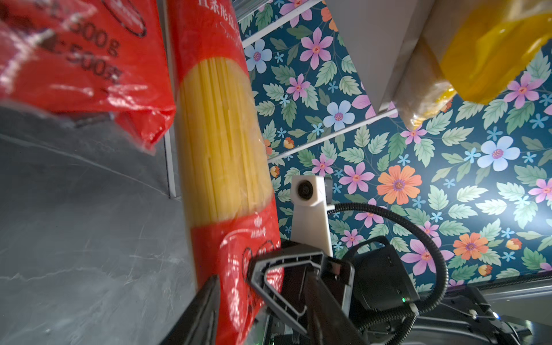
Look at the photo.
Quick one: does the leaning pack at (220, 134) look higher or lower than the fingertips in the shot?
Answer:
higher
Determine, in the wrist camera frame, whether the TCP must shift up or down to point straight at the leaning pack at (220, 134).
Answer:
up
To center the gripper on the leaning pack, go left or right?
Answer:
left
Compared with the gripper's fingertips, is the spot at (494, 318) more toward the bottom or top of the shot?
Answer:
bottom
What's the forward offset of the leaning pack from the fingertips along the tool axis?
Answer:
62 millimetres
